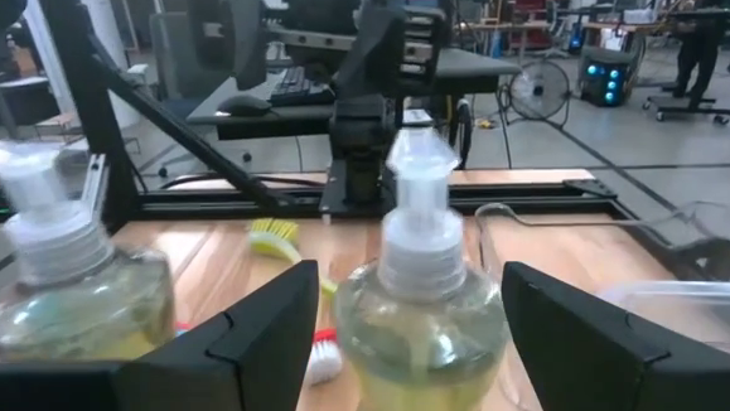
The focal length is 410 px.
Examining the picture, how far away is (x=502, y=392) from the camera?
13.20 inches

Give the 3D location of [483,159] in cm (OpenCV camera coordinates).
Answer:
(101.2, -39.2, 346.6)

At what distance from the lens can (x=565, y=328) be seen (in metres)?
0.08

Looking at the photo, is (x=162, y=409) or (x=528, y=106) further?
(x=528, y=106)

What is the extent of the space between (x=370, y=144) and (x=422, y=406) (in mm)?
452

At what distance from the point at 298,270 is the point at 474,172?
744 mm

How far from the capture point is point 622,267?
1.607 feet

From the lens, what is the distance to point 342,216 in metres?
0.62

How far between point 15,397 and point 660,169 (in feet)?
13.14

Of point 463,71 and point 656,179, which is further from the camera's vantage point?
point 656,179

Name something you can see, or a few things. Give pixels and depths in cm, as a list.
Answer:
- bottle (412,309): 13.4 cm

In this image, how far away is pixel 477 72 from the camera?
100.7 cm

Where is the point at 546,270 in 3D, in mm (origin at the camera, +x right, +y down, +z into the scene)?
(222, 79, 493)

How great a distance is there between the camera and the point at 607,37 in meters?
5.13

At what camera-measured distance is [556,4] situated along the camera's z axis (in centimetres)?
539.5

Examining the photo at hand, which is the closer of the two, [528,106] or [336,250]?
[336,250]

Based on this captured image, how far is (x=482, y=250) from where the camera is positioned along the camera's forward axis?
541mm

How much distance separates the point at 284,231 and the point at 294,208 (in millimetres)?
96
